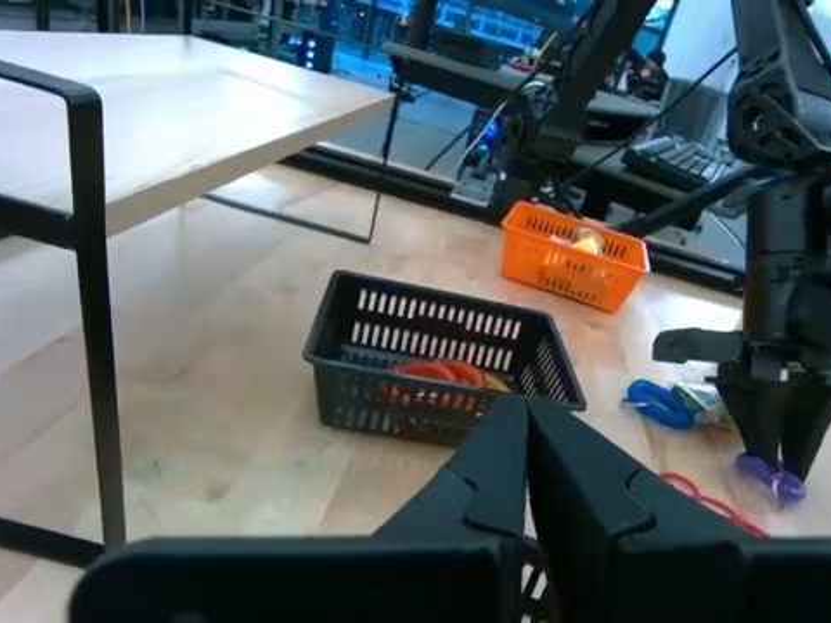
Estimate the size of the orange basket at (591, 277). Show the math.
Actual span ≈ 14.2 cm
Opposite edges: (505, 235), (640, 280)
Span in pixels = √((640 - 505)² + (280 - 235)²) = 142 px
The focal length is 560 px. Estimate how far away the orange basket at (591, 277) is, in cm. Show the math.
Distance from the camera = focal length × actual span / span in pixels = 560 × 14.2 / 142 = 56.0 cm
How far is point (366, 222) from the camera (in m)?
0.64
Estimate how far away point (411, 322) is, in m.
0.40
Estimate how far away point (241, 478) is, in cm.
28.2
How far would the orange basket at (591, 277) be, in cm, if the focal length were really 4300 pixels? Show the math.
Distance from the camera = focal length × actual span / span in pixels = 4300 × 14.2 / 142 = 430.0 cm
